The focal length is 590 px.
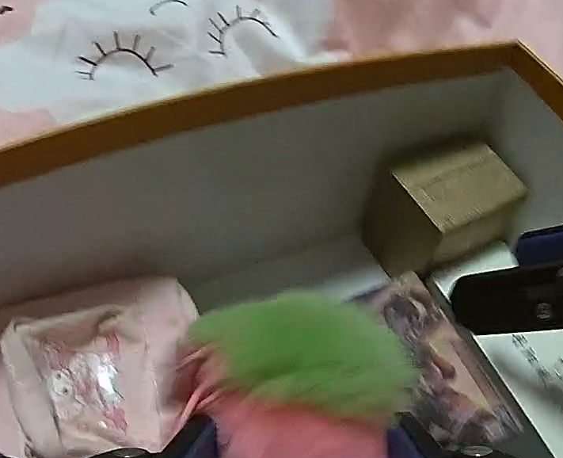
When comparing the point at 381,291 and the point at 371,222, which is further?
the point at 371,222

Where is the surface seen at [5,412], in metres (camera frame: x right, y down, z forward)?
(-0.104, 0.066, 0.196)

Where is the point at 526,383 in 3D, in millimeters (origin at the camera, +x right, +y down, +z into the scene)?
(106, 65, 235)

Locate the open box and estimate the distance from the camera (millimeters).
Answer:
(161, 123), 193 millimeters

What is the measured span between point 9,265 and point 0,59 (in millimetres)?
184

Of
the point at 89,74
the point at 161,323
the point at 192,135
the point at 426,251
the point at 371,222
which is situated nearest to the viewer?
the point at 192,135

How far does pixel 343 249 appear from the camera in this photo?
0.296 meters

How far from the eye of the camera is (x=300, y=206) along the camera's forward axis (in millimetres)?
264

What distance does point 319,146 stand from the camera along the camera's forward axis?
24.0 cm

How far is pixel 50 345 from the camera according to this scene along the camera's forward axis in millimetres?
210

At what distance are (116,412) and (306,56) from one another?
0.261 m

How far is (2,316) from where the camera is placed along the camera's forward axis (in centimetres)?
21.7

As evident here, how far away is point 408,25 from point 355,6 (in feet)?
0.122

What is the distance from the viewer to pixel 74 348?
8.50 inches

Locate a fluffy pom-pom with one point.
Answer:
(303, 432)

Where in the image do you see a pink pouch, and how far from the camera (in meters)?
(74, 368), 0.212 meters

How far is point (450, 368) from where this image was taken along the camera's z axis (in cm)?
24.2

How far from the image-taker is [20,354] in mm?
198

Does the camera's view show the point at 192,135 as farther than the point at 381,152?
No

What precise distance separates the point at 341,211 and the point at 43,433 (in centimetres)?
16.9
